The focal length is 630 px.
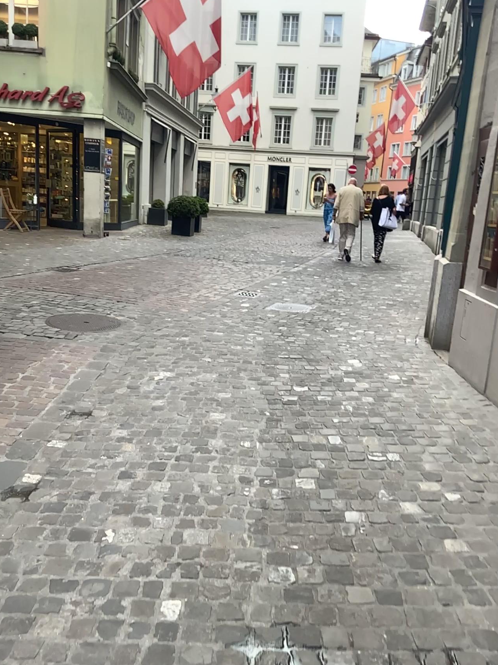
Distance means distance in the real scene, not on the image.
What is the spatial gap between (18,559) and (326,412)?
84.9 inches

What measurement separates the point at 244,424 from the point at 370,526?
49.5 inches

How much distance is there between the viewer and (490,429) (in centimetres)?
378

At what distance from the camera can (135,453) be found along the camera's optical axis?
3.29 meters

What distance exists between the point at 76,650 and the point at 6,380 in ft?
8.72

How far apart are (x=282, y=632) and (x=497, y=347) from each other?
113 inches

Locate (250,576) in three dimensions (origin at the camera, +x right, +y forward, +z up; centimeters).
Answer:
(0, 228, -89)

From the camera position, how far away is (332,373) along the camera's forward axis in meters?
4.78

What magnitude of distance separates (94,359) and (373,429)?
2252mm

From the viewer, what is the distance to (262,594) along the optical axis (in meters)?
2.18

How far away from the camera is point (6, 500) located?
9.06 feet

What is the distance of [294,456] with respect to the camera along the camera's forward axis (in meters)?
3.32

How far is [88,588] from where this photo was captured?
217 cm

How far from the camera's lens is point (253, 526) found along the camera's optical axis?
2620 mm

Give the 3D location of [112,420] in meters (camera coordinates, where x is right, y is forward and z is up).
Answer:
(-0.81, 3.71, -0.52)

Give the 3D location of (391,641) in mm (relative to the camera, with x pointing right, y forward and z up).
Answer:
(449, 1966, -975)

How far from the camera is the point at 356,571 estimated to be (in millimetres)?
2329
